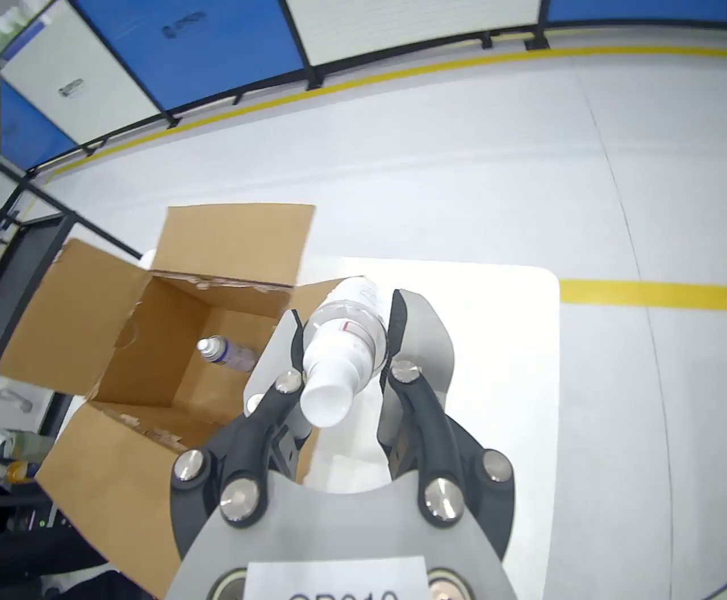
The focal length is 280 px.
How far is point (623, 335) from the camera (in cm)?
83.5
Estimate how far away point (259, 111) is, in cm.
217.4
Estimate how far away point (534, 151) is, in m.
1.324
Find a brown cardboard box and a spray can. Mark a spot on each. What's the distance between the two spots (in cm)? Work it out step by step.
Brown cardboard box: pixel (107, 330), depth ~ 43.1 cm
Spray can: pixel (216, 349), depth ~ 42.6 cm
Difference across the image ~ 18.5 cm
Depth difference = 43.1 - 42.6 = 0.5 cm
Straight-line distance = sqrt(difference across the image**2 + depth difference**2) = sqrt(18.5**2 + 0.5**2) = 18.5 cm
